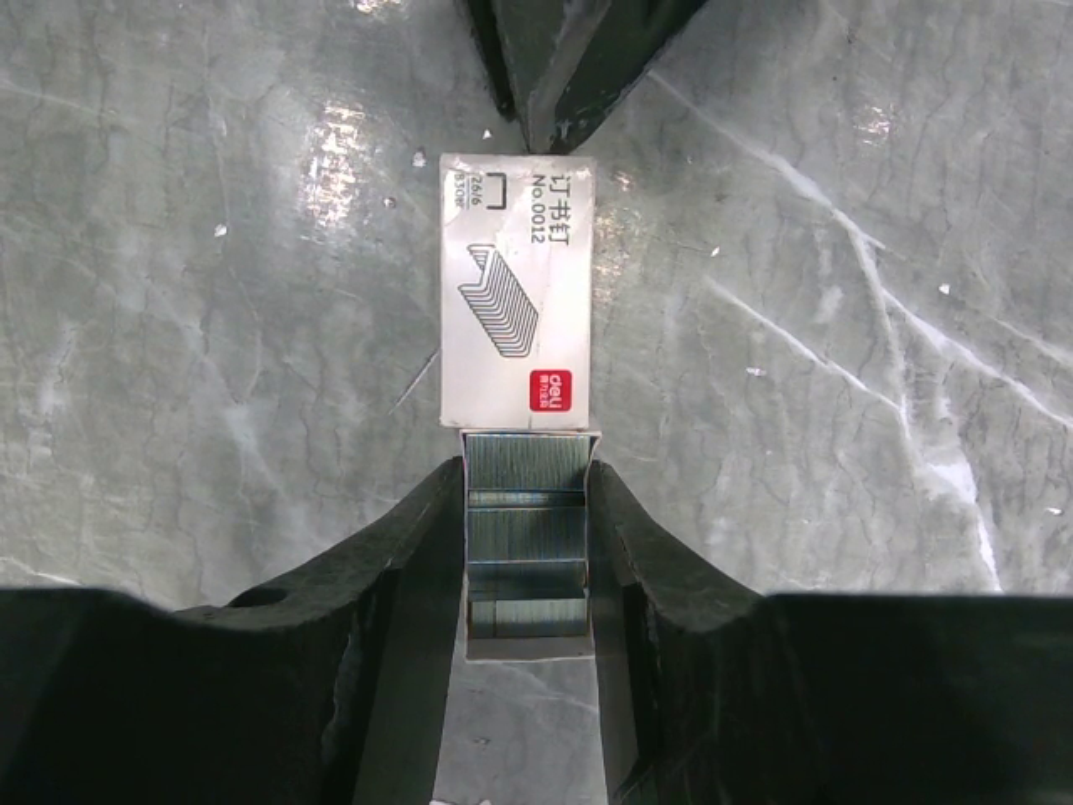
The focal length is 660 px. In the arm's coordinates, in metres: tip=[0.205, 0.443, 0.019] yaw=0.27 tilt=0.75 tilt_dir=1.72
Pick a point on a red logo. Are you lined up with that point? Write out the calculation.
Red logo: pixel (549, 384)
Where the gripper would land, going straight down: (525, 480)
Error right in the picture: about 0.005 m
Error up in the picture: about 0.022 m
Picture right, in the arm's axes = (cos(yaw), sin(yaw)) = (cos(0.27), sin(0.27)) = (0.964, 0.267)
Picture up, in the arm's axes = (-sin(yaw), cos(yaw)) = (-0.267, 0.964)
Move = error right * picture right + error up * picture up = 0.005 * (0.964, 0.267) + 0.022 * (-0.267, 0.964) = (-0.001, 0.023) m
Target = tip + move = (0.205, 0.443) + (-0.001, 0.023) = (0.204, 0.466) m
Distance to move = sqrt((-0.001)^2 + 0.023^2) = 0.023 m
Lined up (within 0.02 m)? 0.023 >= 0.02, so no
